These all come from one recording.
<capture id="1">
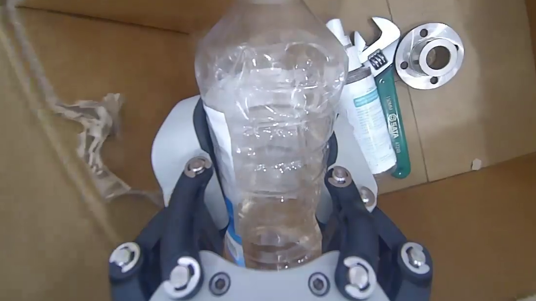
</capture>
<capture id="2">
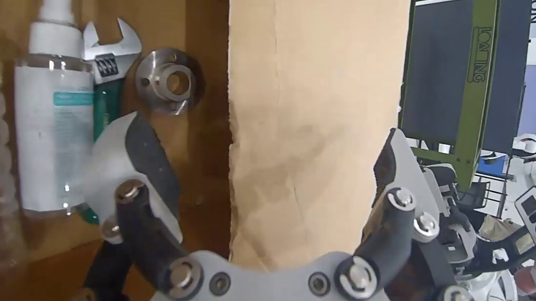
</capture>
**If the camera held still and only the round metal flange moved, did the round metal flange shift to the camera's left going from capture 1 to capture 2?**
Yes

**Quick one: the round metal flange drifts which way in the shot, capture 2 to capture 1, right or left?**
Right

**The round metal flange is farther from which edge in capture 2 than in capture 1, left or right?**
Right

